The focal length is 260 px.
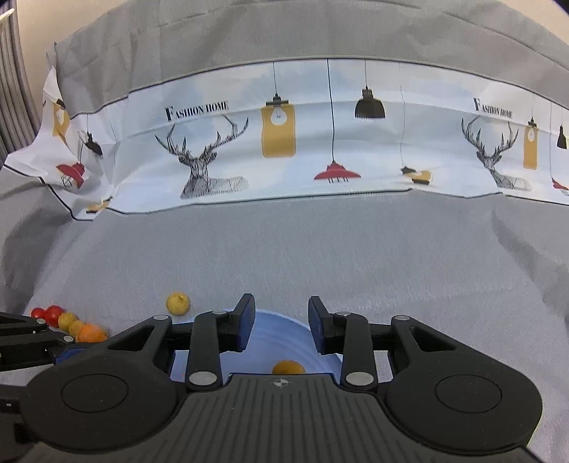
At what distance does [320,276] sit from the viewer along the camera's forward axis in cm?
29.5

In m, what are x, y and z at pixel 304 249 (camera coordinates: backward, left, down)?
(-0.327, -0.027, 0.012)

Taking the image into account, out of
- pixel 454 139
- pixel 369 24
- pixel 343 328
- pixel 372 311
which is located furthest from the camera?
pixel 454 139

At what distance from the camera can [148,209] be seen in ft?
1.38

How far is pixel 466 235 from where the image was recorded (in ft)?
1.01

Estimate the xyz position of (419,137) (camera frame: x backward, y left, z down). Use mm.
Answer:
(-434, -261, -194)

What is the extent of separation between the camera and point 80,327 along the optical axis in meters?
0.23

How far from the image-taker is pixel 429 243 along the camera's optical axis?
0.31 metres

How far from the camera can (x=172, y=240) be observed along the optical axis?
0.36 metres

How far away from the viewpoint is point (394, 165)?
1.466 feet

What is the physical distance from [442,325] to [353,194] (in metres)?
0.23

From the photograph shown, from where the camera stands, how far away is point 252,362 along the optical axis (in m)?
0.22

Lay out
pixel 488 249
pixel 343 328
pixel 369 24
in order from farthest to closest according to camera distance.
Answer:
pixel 369 24
pixel 488 249
pixel 343 328

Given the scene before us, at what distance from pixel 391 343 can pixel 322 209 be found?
0.30 metres

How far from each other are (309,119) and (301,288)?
0.31 m

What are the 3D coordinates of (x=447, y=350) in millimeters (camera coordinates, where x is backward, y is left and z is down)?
(-66, -51, 35)

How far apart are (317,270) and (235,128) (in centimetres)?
31.8

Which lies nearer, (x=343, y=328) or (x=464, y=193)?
(x=343, y=328)

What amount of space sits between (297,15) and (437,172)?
1.242ft

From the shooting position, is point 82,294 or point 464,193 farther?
point 464,193

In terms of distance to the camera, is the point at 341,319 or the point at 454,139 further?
the point at 454,139

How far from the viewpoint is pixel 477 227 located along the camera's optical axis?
312mm

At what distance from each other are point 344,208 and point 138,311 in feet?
1.01
